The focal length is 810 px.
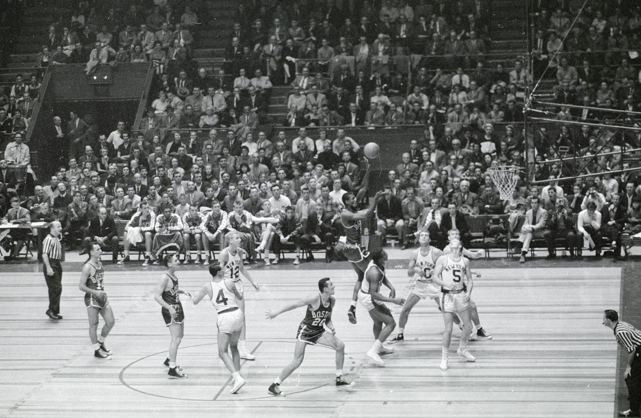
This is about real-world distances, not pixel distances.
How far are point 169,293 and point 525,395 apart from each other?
505 cm

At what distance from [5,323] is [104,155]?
10.0m

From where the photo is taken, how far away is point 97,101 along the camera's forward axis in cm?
2789

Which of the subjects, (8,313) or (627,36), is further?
(627,36)

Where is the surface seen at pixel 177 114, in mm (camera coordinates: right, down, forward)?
(-4429, -2938, 25312)

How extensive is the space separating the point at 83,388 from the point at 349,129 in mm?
13845

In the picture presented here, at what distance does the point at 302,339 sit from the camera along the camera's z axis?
10617mm

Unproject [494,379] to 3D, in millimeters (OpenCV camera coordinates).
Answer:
(2385, 2329, 11148)

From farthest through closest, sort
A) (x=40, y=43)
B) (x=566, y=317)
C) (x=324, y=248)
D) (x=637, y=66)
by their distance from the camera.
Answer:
1. (x=40, y=43)
2. (x=637, y=66)
3. (x=324, y=248)
4. (x=566, y=317)

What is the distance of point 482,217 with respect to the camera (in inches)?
748

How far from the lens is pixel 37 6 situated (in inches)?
1187

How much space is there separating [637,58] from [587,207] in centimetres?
756

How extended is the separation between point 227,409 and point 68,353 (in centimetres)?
382

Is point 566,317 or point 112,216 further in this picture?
point 112,216

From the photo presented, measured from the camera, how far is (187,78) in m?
26.3

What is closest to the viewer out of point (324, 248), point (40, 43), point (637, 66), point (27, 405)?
point (27, 405)

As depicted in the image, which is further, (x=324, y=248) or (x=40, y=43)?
(x=40, y=43)

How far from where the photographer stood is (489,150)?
2127 cm

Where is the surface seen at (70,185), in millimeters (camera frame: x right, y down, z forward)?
(-6840, -640, 22297)

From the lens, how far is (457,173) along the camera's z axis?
20641mm

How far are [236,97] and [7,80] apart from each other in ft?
30.7

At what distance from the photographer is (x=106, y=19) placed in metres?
28.8

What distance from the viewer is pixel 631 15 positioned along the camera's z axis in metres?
24.6
